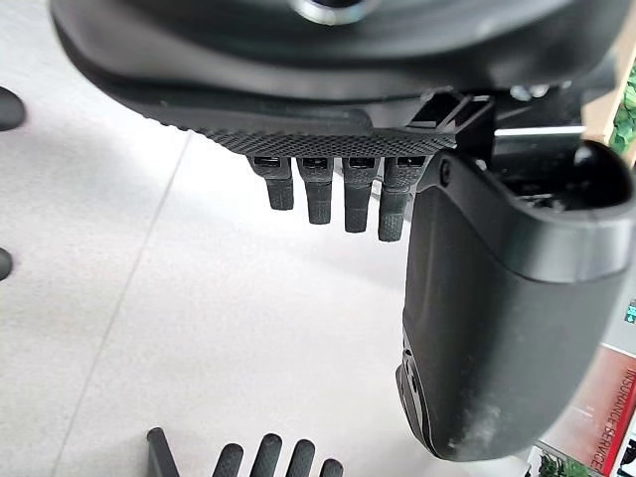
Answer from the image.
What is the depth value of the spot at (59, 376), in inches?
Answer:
19.8 in
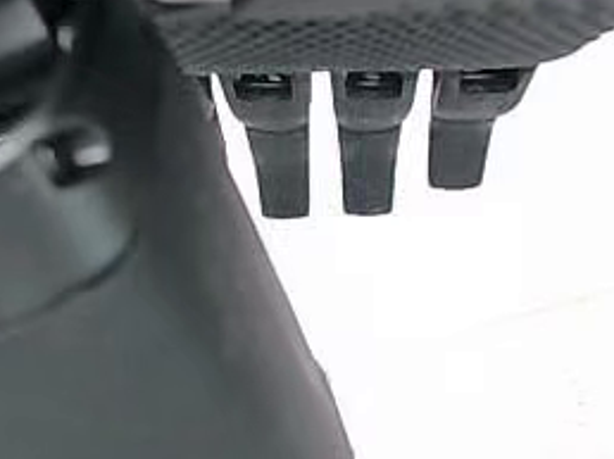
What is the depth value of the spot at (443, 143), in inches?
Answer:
5.7 in
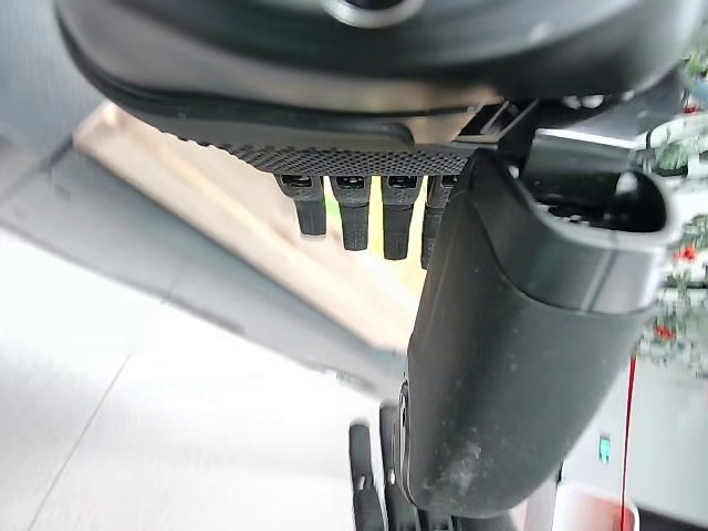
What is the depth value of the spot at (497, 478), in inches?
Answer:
2.8 in
